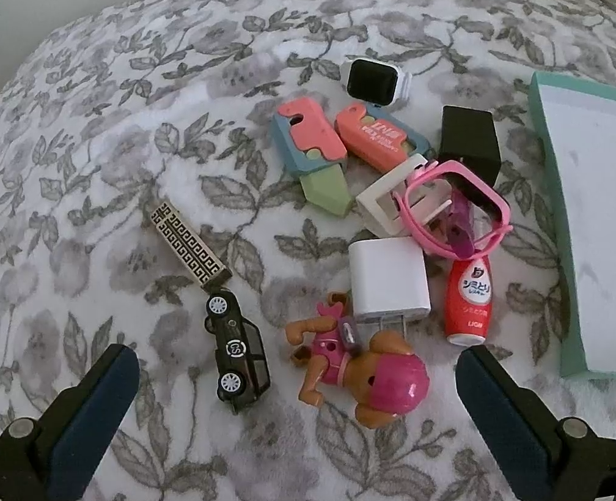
depth reading for the black cube seen at (472, 142) = 8.8 inches
measured depth of the black toy car seen at (239, 359) = 7.4 inches
the white blanket seen at (236, 463) vs the patterned bar seen at (190, 243) nearer = the white blanket
measured distance the black toy car seen at (239, 359) to the white blanket seen at (236, 463) = 2.6 inches
farthest of the white charger seen at (387, 281) and the smartwatch seen at (374, 81) = the smartwatch
